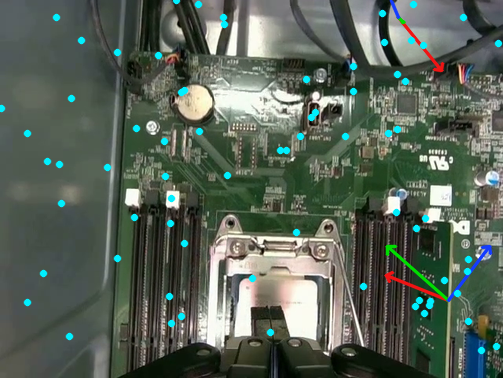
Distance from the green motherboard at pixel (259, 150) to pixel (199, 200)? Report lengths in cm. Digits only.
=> 4.5
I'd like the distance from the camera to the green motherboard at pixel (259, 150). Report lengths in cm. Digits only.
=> 17.8
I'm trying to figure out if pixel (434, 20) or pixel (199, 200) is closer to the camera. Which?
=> pixel (199, 200)
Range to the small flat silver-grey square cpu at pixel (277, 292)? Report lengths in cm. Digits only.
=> 16.8
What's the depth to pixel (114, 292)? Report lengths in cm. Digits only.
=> 17.1
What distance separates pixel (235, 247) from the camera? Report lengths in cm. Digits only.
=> 17.0
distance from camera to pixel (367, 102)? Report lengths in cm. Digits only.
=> 18.1
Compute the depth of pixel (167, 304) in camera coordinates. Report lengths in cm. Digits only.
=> 17.2
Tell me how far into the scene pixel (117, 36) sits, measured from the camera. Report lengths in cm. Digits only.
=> 16.6
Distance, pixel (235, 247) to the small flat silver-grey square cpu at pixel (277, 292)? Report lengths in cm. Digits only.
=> 3.3
